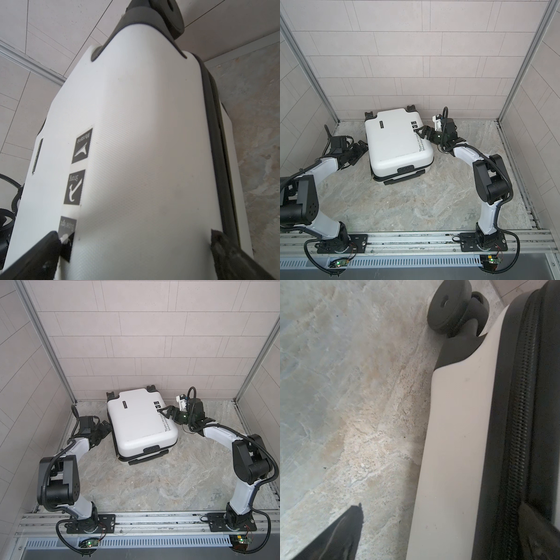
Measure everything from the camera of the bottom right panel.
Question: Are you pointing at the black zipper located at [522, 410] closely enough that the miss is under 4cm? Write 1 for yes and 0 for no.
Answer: 0

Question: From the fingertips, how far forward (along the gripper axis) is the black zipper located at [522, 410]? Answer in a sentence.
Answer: In the gripper's forward direction, the gap from the tips to the black zipper located at [522, 410] measures 2.4cm.

